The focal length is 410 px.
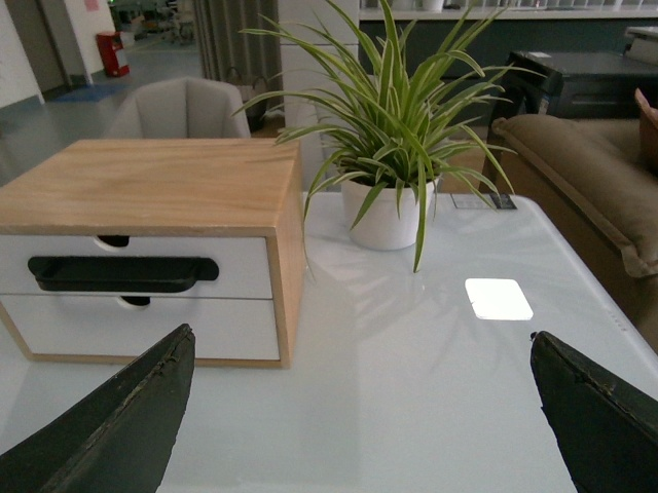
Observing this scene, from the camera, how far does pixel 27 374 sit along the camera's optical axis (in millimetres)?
508

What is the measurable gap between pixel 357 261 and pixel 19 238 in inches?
19.05

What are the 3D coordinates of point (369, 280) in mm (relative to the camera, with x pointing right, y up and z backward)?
(67, -49, -683)

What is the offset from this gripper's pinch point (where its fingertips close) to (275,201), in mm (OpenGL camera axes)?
(-67, 76, -343)

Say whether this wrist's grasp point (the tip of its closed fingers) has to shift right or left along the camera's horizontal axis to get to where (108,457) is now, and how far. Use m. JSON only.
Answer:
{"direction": "left", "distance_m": 0.044}

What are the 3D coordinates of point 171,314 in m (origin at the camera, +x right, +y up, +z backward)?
(-0.182, -0.073, -0.469)

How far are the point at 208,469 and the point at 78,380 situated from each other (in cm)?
21.3

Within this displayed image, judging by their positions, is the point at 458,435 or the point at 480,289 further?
the point at 480,289

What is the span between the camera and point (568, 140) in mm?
1447

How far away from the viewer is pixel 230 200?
17.60 inches

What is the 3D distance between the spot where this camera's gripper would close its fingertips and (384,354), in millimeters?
466

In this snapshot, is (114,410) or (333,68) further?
(333,68)

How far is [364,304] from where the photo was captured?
24.92 inches

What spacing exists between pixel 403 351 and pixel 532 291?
264 millimetres

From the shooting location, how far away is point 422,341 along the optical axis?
56.8 centimetres

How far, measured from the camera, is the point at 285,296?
457mm

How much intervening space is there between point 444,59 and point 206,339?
1.651ft

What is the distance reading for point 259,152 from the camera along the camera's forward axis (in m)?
0.57

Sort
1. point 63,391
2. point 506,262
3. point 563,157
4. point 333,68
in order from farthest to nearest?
point 563,157, point 506,262, point 333,68, point 63,391

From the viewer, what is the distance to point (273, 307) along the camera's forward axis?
458 mm

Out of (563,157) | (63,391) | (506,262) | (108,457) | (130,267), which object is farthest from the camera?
(563,157)

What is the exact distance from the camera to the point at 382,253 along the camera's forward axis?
2.465ft

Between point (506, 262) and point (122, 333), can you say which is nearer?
point (122, 333)

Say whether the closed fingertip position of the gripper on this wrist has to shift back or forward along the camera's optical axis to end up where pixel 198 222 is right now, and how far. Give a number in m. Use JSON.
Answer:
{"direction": "forward", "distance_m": 0.308}

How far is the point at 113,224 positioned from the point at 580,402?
42.3cm

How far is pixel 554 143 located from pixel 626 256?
652 mm

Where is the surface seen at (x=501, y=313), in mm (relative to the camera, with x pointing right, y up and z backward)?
(260, -95, -617)
